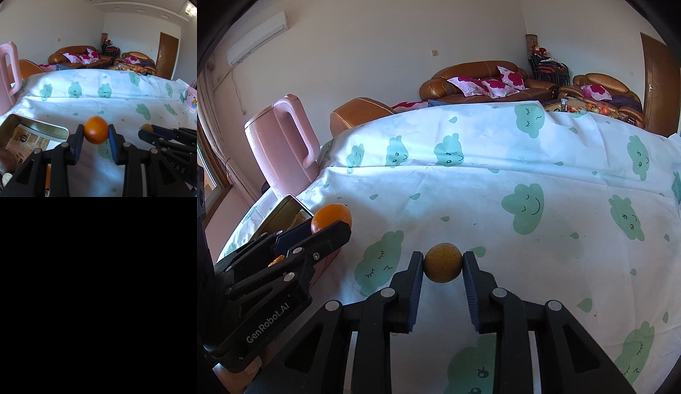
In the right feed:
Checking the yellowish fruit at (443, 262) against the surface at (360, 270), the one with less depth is the yellowish fruit at (443, 262).
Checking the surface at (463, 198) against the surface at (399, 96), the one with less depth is the surface at (463, 198).
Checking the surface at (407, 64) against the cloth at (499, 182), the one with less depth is the cloth at (499, 182).
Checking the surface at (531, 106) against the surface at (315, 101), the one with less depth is the surface at (531, 106).
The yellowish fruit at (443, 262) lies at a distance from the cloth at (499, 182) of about 0.131 m.
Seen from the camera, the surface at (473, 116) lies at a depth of 0.237 m.
